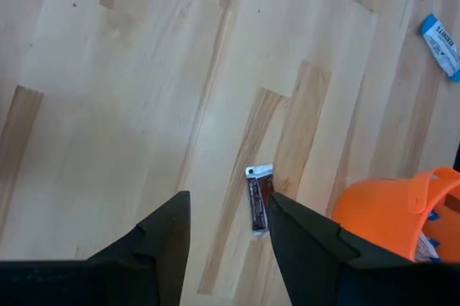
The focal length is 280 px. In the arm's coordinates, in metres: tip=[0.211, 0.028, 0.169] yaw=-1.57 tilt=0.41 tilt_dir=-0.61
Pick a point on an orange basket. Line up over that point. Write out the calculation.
Orange basket: pixel (383, 207)
Going straight down, the gripper lands at: (173, 172)
Error right in the image ≈ 0.197 m
Error up in the image ≈ -0.034 m
Image right, in the arm's axes = (cos(yaw), sin(yaw)) = (cos(-1.57), sin(-1.57)) = (0.001, -1.000)
Image up, in the arm's axes = (-sin(yaw), cos(yaw)) = (1.000, 0.001)
Move = error right * image right + error up * image up = 0.197 * (0.001, -1.000) + (-0.034) * (1.000, 0.001) = (-0.034, -0.197) m
Goal = tip + move = (0.211, 0.028) + (-0.034, -0.197) = (0.177, -0.169) m
Distance to move = sqrt((-0.034)^2 + (-0.197)^2) = 0.200 m
Lined up already (within 0.02 m)? 0.200 >= 0.02, so no
